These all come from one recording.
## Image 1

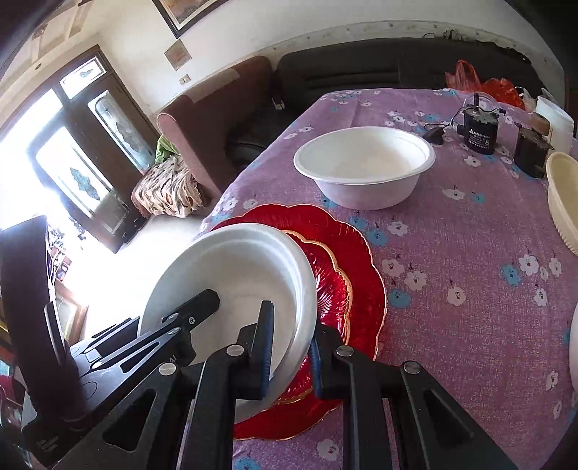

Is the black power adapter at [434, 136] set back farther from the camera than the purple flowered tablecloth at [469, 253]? Yes.
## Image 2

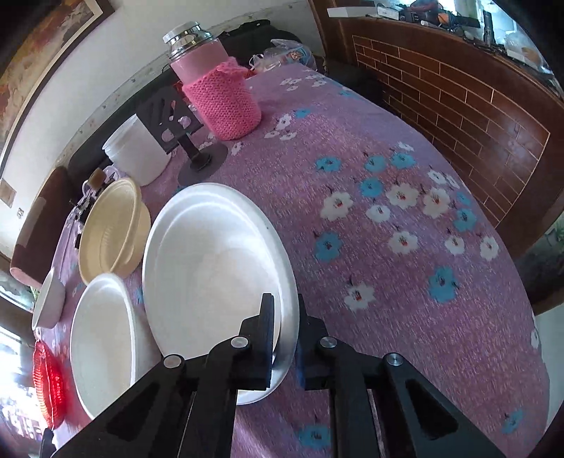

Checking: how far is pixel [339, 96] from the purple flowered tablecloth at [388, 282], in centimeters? 25.0 centimetres.
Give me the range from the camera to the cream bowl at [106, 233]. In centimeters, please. 24.2 centimetres.
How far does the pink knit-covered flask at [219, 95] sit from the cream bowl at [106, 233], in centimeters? 24.5 centimetres.
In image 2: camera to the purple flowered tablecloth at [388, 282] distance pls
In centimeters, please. 13.2 centimetres.
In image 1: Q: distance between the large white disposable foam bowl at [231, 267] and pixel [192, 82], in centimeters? 251.4 centimetres.
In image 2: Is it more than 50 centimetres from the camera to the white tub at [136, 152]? No.
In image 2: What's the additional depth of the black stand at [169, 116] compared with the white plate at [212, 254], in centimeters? 4.7 centimetres.
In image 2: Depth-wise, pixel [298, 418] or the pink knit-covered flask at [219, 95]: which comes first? Pixel [298, 418].
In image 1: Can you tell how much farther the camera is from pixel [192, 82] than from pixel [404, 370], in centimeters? 162.4 centimetres.
